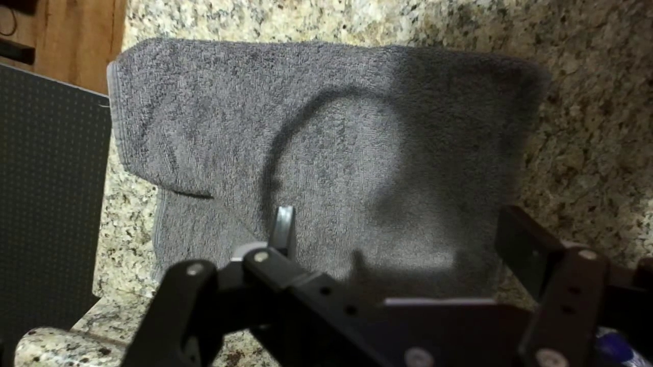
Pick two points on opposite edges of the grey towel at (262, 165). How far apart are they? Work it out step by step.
Actual span: about 39.2 cm
Edges: (119, 159), (517, 176)
Apparent span = sqrt((517 - 119)^2 + (176 - 159)^2) = 398 px
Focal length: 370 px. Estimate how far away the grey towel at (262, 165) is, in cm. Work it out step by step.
Depth = focal length * actual span / apparent span = 370 * 39.2 / 398 = 36.4 cm
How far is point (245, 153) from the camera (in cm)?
38.1
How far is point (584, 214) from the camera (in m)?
0.402
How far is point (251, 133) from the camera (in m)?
0.380
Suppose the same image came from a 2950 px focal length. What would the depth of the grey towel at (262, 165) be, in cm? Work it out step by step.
Depth = focal length * actual span / apparent span = 2950 * 39.2 / 398 = 290.6 cm
